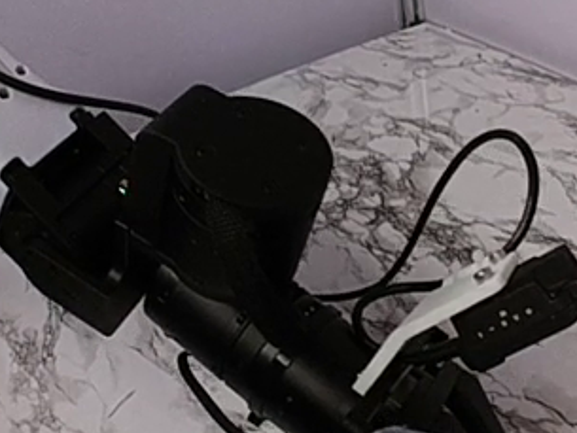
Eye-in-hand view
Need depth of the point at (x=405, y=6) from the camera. 0.985 m
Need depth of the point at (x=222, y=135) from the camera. 0.235 m
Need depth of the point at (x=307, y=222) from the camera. 0.235 m
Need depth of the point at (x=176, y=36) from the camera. 0.840 m
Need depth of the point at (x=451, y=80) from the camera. 0.754 m
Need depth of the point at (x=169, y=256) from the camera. 0.255 m
